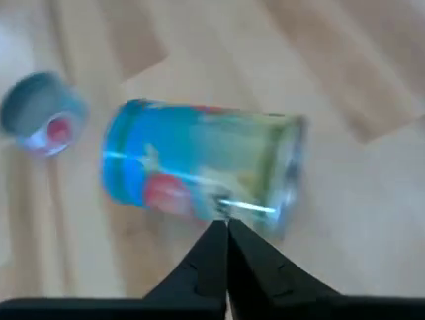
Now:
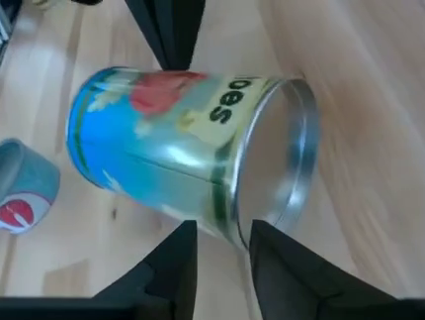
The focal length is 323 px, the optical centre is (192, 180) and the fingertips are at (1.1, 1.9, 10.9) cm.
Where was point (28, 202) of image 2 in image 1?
[69, 117]
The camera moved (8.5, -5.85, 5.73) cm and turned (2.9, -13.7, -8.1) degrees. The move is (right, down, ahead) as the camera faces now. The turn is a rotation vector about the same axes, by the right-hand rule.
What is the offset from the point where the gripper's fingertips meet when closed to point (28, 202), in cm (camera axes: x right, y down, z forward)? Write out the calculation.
In image 1: (69, 117)
Lens distortion: small
Corrected for the turn = (69, 117) rotated by (-2.9, 13.7, 8.1) degrees = (160, 126)
Disparity in x = 160 - 28 = 132 px
Pixels from centre = 160 - 192 = -32 px
Depth = (focal length * move right - pixels from centre * move ahead) / disparity = (323 * 8.5 - (-32) * 5.73) / 132 = (2745.5 - (-183.36)) / 132 = 2928.86 / 132 = 22.2 cm
Right of the camera = (x - centre x) * depth / focal length = (28 - 192) * 22.2 / 323 = -11.3 cm
Down from the camera = (y - centre y) * depth / focal length = (202 - 180) * 22.2 / 323 = 1.5 cm
From the fingertips = (right, down, depth) - fingertips = (-11.3, 1.5, 22.2) - (1.1, 1.9, 10.9) = (-12.4, -0.4, 11.3) cm
Between the fingers? no
